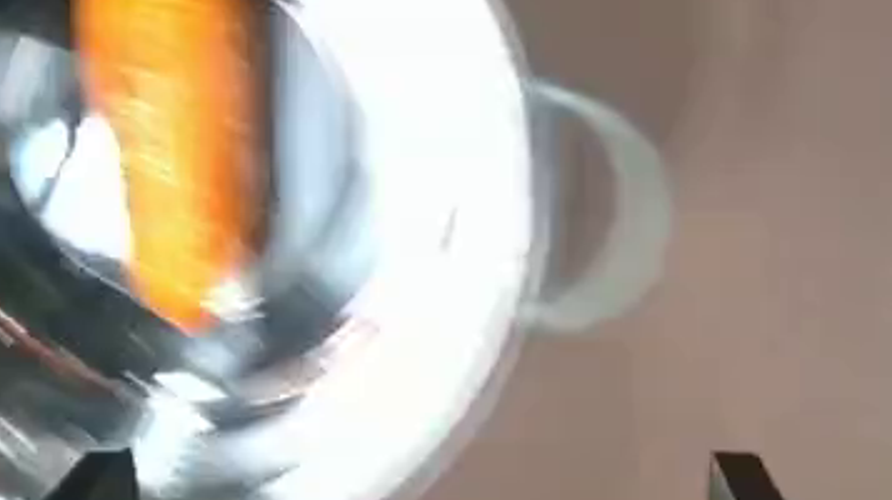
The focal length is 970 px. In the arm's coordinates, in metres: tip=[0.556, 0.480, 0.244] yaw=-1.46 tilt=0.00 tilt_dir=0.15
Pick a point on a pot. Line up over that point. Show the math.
Pot: pixel (431, 168)
Where the gripper would land: (458, 238)
Error right in the image ≈ -0.010 m
Error up in the image ≈ 0.016 m
Image right, in the arm's axes = (cos(yaw), sin(yaw)) = (cos(-1.46), sin(-1.46)) = (0.111, -0.994)
Image up, in the arm's axes = (-sin(yaw), cos(yaw)) = (0.994, 0.111)
Move = error right × image right + error up × image up = -0.010 × (0.111, -0.994) + 0.016 × (0.994, 0.111) = (0.015, 0.012) m
Target = tip + move = (0.556, 0.480) + (0.015, 0.012) = (0.571, 0.492) m
Distance to move = √(0.015² + 0.012²) = 0.019 m
Already lined up (within 0.02 m)? 0.019 < 0.02, so yes
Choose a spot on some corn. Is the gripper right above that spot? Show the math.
Corn: pixel (171, 121)
Where the gripper would land: (458, 238)
Error right in the image ≈ -0.096 m
Error up in the image ≈ 0.036 m
Image right, in the arm's axes = (cos(yaw), sin(yaw)) = (cos(-1.46), sin(-1.46)) = (0.111, -0.994)
Image up, in the arm's axes = (-sin(yaw), cos(yaw)) = (0.994, 0.111)
Move = error right × image right + error up × image up = -0.096 × (0.111, -0.994) + 0.036 × (0.994, 0.111) = (0.025, 0.099) m
Target = tip + move = (0.556, 0.480) + (0.025, 0.099) = (0.581, 0.579) m
Distance to move = √(0.025² + 0.099²) = 0.102 m
Lined up (within 0.02 m)? 0.102 ≥ 0.02, so no
